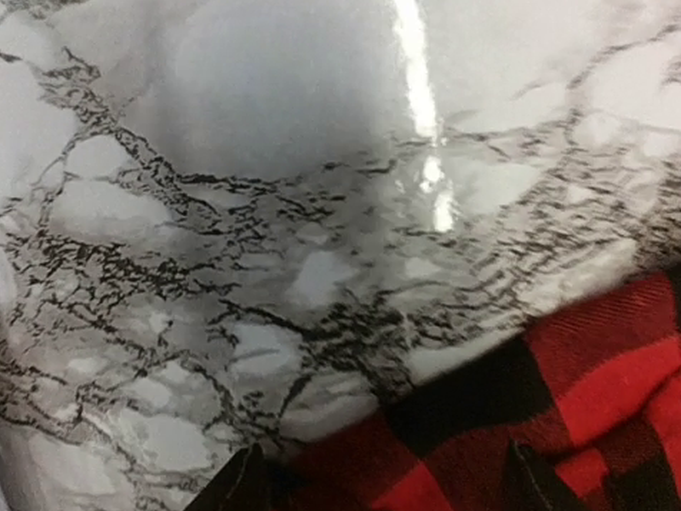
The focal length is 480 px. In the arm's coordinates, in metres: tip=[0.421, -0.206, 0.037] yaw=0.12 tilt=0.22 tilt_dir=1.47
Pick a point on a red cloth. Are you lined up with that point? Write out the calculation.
Red cloth: pixel (673, 394)
Going straight down, the gripper lands at: (380, 410)
Offset right in the image ≈ 0.082 m
Offset up in the image ≈ -0.002 m
Image right, in the arm's axes = (cos(yaw), sin(yaw)) = (cos(0.12), sin(0.12)) = (0.993, 0.120)
Image up, in the arm's axes = (-sin(yaw), cos(yaw)) = (-0.120, 0.993)
Move = offset right × image right + offset up × image up = 0.082 × (0.993, 0.120) + (-0.002) × (-0.120, 0.993) = (0.082, 0.008) m
Target = tip + move = (0.421, -0.206) + (0.082, 0.008) = (0.503, -0.198) m
Length of the move = √(0.082² + 0.008²) = 0.082 m
Lined up (within 0.02 m)? 0.082 ≥ 0.02, so no
